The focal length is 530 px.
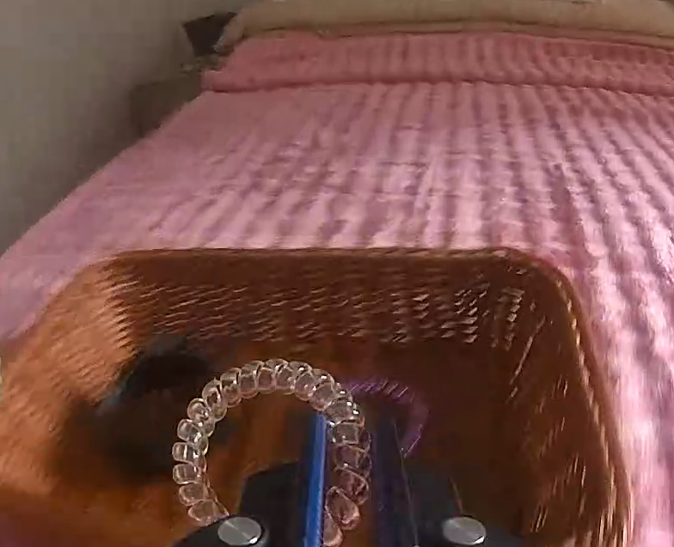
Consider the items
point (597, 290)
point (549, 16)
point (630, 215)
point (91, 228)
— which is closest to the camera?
point (597, 290)

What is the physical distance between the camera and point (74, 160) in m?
1.377

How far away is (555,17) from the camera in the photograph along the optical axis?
0.894 meters

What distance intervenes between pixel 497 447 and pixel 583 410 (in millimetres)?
61

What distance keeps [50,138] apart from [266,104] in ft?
2.793

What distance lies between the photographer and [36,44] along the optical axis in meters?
1.164

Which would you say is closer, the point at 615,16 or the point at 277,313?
the point at 277,313

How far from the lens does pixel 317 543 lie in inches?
2.99

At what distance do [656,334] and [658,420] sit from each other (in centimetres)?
7.3

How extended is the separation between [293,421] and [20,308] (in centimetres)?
28.2

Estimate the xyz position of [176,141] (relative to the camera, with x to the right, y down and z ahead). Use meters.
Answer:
(-0.214, -0.178, 0.674)

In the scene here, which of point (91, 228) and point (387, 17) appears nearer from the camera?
point (91, 228)

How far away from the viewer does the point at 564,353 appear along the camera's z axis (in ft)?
0.716

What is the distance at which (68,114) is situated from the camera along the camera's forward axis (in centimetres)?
133.1

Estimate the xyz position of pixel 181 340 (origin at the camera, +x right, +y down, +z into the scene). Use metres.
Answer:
(-0.074, 0.031, 0.244)

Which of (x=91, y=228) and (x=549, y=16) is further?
(x=549, y=16)

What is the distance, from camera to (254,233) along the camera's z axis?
439mm

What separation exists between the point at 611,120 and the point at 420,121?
0.258m

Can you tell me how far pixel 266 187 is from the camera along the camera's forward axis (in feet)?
1.691

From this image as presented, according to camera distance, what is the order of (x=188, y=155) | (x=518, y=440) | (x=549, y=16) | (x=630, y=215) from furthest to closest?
1. (x=549, y=16)
2. (x=188, y=155)
3. (x=630, y=215)
4. (x=518, y=440)

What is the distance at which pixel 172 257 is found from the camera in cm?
30.8

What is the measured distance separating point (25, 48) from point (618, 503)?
149.9cm

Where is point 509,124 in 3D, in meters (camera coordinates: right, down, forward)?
(0.209, -0.184, 0.609)
